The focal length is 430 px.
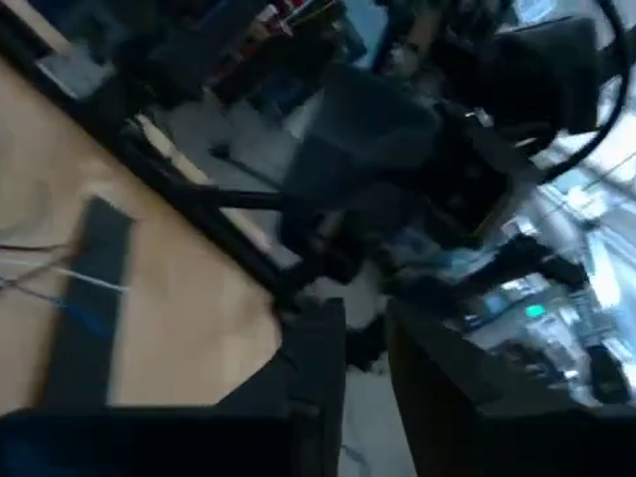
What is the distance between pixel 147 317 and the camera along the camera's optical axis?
1.404ft

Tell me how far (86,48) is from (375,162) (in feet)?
1.965

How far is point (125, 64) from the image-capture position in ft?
1.665

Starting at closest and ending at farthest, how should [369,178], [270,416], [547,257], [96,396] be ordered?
[270,416]
[369,178]
[96,396]
[547,257]

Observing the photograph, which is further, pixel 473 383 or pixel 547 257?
pixel 547 257

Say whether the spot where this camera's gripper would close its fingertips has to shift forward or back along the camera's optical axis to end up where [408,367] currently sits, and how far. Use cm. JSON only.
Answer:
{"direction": "back", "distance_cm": 2.7}

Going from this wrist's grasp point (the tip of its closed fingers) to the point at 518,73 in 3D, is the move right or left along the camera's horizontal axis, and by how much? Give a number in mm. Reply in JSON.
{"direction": "right", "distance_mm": 103}

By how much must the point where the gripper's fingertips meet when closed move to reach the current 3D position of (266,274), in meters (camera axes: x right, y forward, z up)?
(-0.097, 0.604, -0.040)

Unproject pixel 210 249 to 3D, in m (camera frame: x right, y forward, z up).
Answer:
(-0.159, 0.639, -0.017)

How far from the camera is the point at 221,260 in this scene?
653mm

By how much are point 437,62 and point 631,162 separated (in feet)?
12.238

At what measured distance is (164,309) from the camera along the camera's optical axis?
0.459 m

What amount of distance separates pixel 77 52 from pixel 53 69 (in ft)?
0.327

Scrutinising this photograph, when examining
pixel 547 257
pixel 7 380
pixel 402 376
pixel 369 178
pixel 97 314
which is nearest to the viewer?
pixel 402 376

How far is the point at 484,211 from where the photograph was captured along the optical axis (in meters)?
0.238

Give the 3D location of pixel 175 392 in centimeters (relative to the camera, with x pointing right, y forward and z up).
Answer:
(-13.2, 39.7, -14.3)

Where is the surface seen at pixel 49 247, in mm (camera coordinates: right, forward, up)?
(-230, 371, -8)

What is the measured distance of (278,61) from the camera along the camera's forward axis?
4.088 m

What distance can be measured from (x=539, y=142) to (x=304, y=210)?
0.159 m

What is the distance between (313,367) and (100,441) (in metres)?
0.038

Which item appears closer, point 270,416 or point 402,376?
point 270,416

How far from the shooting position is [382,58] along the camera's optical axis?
21.1 cm

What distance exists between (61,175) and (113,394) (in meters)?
0.238

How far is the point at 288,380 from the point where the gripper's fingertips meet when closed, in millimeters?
48

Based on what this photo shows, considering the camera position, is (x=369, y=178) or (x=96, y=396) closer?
(x=369, y=178)

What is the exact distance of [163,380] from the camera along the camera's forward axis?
393 millimetres

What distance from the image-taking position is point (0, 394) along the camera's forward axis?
26.5 centimetres
